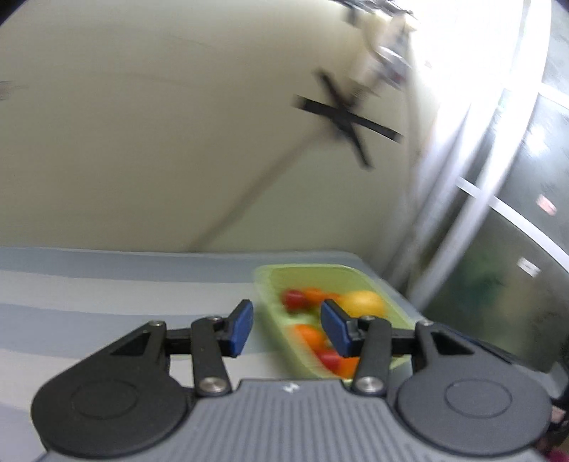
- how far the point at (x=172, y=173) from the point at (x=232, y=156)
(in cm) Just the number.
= 8.4
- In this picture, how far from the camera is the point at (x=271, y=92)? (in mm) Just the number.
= 312
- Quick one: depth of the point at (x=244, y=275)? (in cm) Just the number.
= 38.8
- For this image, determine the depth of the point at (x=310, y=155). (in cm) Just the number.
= 40.2
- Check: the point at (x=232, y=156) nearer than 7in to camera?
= no
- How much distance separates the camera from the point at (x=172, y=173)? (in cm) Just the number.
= 31.7
